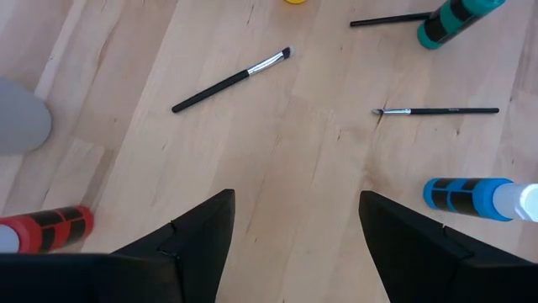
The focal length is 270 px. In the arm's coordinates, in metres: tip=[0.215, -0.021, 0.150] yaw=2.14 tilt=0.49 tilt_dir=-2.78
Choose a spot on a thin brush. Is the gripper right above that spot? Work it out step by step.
Thin brush: at (287, 53)
Spot straight below the gripper: (264, 194)
Gap right in the picture ~ 0.022 m
Gap up in the picture ~ 0.144 m
Picture right, in the arm's axes = (cos(yaw), sin(yaw)) = (cos(2.14), sin(2.14)) = (-0.539, 0.842)
Picture up, in the arm's axes = (-sin(yaw), cos(yaw)) = (-0.842, -0.539)
Move = gap right * picture right + gap up * picture up = 0.022 * (-0.539, 0.842) + 0.144 * (-0.842, -0.539) = (-0.133, -0.059) m
Target = tip + move = (0.215, -0.021) + (-0.133, -0.059) = (0.082, -0.080) m
Distance to move = sqrt((-0.133)**2 + (-0.059)**2) = 0.145 m
Lined up (within 0.02 m)? 0.145 >= 0.02, so no
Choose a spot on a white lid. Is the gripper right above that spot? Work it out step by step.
White lid: at (514, 196)
Spot straight below the gripper: (264, 194)
Gap right in the picture ~ 0.172 m
Gap up in the picture ~ 0.000 m
Picture right, in the arm's axes = (cos(yaw), sin(yaw)) = (cos(2.14), sin(2.14)) = (-0.539, 0.842)
Picture up, in the arm's axes = (-sin(yaw), cos(yaw)) = (-0.842, -0.539)
Move = gap right * picture right + gap up * picture up = 0.172 * (-0.539, 0.842) + 0.000 * (-0.842, -0.539) = (-0.093, 0.145) m
Target = tip + move = (0.215, -0.021) + (-0.093, 0.145) = (0.122, 0.124) m
Distance to move = sqrt((-0.093)**2 + 0.145**2) = 0.172 m
Lined up (within 0.02 m)? 0.172 >= 0.02, so no
